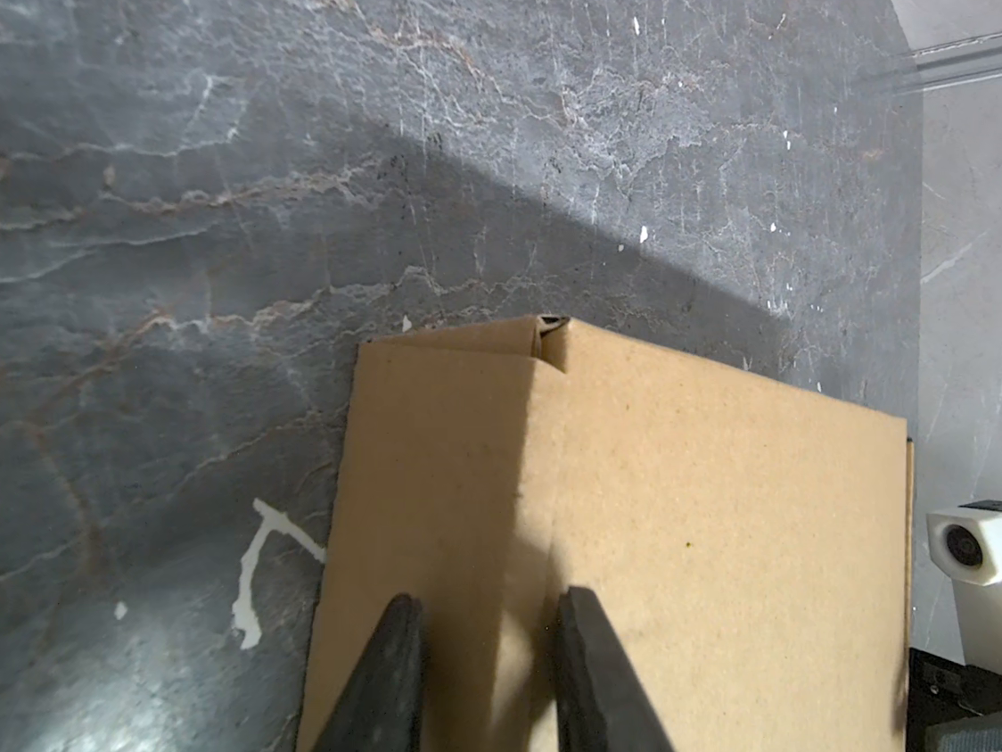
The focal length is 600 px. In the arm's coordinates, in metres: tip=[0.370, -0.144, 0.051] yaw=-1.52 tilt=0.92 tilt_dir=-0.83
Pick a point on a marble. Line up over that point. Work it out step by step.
Marble: pixel (126, 95)
Spot straight below the gripper: (485, 639)
Offset right in the image ≈ -0.042 m
Offset up in the image ≈ 0.081 m
Image right, in the arm's axes = (cos(yaw), sin(yaw)) = (cos(-1.52), sin(-1.52)) = (0.051, -0.999)
Image up, in the arm's axes = (-sin(yaw), cos(yaw)) = (0.999, 0.051)
Move = offset right × image right + offset up × image up = -0.042 × (0.051, -0.999) + 0.081 × (0.999, 0.051) = (0.079, 0.046) m
Goal = tip + move = (0.370, -0.144) + (0.079, 0.046) = (0.449, -0.098) m
Length of the move = √(0.079² + 0.046²) = 0.091 m
Lined up already (within 0.02 m)? 0.091 ≥ 0.02, so no
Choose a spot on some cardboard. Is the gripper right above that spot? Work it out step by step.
Cardboard: pixel (554, 456)
Spot straight below the gripper: (485, 639)
Offset right in the image ≈ 0.006 m
Offset up in the image ≈ 0.027 m
Image right, in the arm's axes = (cos(yaw), sin(yaw)) = (cos(-1.52), sin(-1.52)) = (0.051, -0.999)
Image up, in the arm's axes = (-sin(yaw), cos(yaw)) = (0.999, 0.051)
Move = offset right × image right + offset up × image up = 0.006 × (0.051, -0.999) + 0.027 × (0.999, 0.051) = (0.027, -0.005) m
Goal = tip + move = (0.370, -0.144) + (0.027, -0.005) = (0.397, -0.149) m
Length of the move = √(0.027² + (-0.005)²) = 0.027 m
Lined up (within 0.02 m)? 0.027 ≥ 0.02, so no
